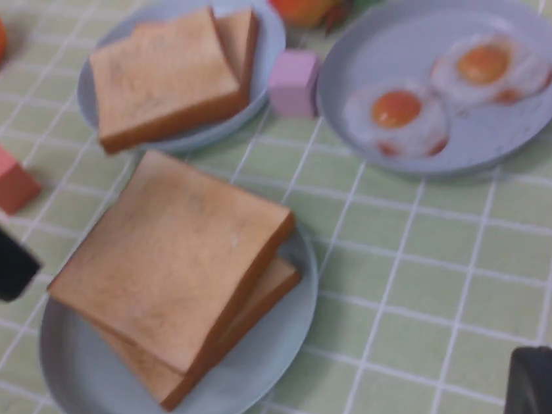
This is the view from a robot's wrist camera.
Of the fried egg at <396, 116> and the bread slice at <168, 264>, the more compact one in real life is the fried egg.
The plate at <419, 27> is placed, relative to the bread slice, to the right in this shot.
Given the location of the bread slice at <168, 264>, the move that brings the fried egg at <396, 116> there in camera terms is 0.153 metres to the left, 0.110 metres down and 0.079 metres back.
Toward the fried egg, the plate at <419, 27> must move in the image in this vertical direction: down.
